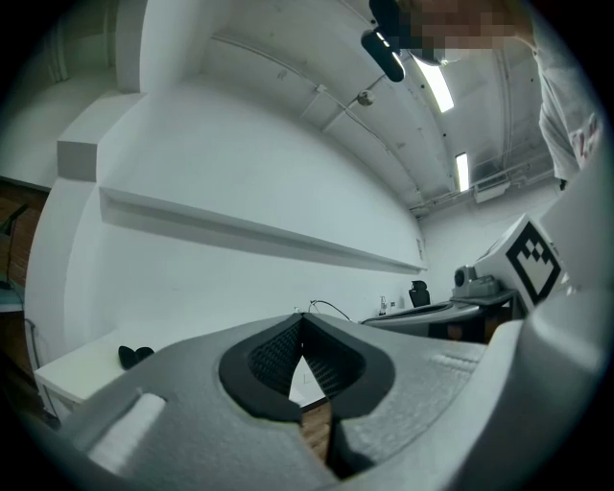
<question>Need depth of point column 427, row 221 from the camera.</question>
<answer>approximately 148.9 in</answer>
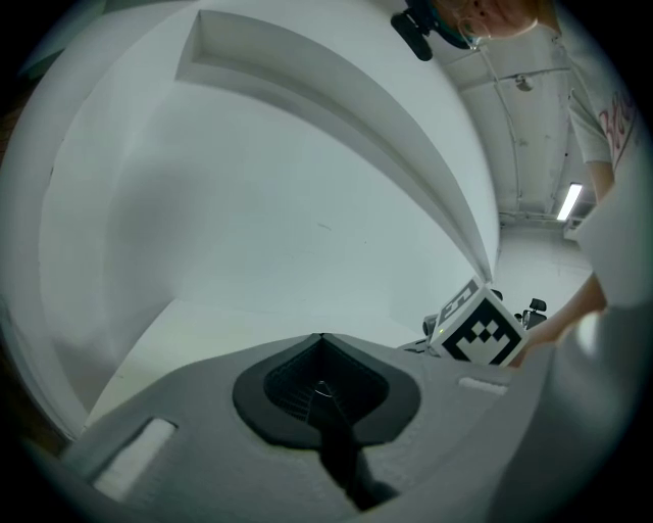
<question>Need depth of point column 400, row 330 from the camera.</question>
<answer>approximately 29.1 in</answer>
